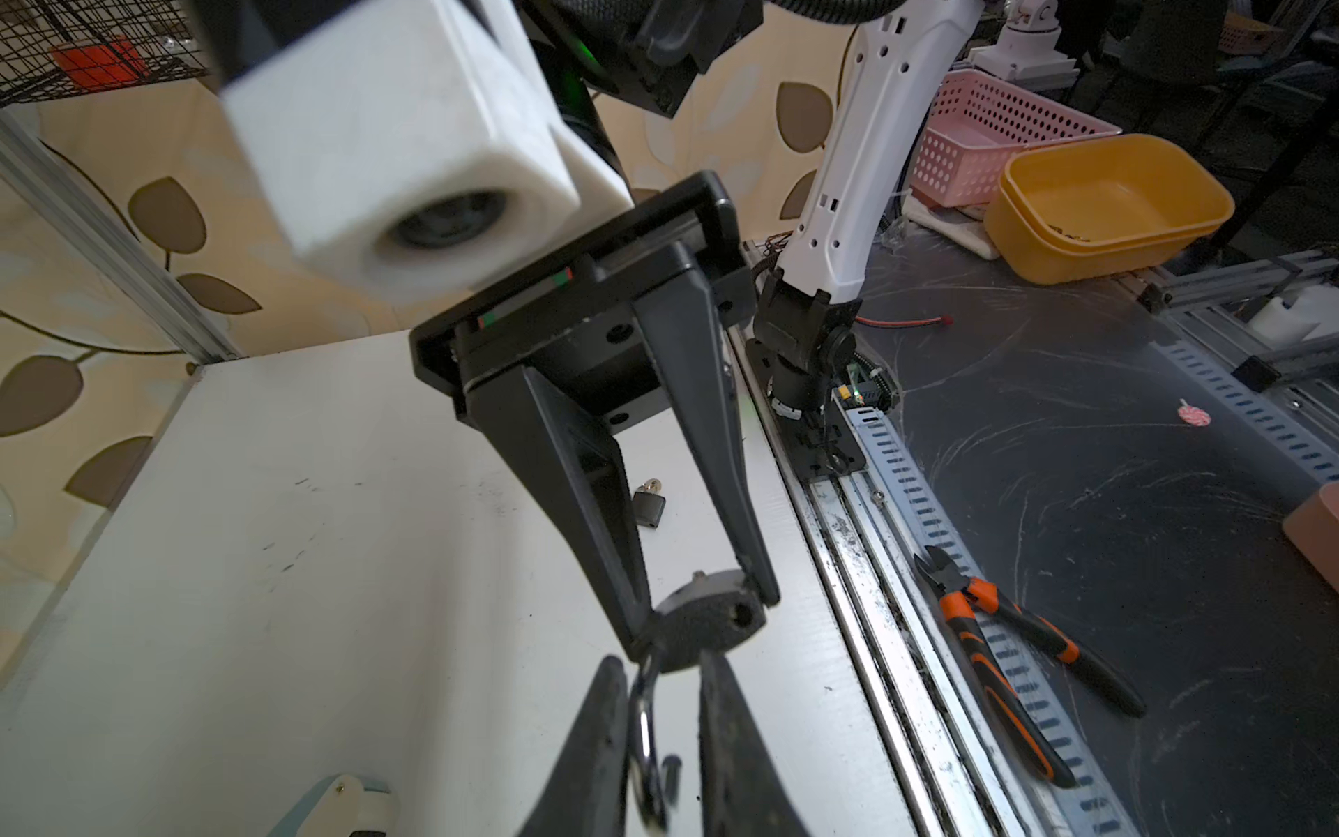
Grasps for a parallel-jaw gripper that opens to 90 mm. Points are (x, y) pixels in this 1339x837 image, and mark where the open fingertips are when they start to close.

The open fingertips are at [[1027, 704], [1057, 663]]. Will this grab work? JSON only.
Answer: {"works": false, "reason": "too_narrow"}

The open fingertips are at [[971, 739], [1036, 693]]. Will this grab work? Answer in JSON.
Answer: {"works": true}

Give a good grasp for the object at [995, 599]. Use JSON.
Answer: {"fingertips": [[909, 593], [1006, 651]]}

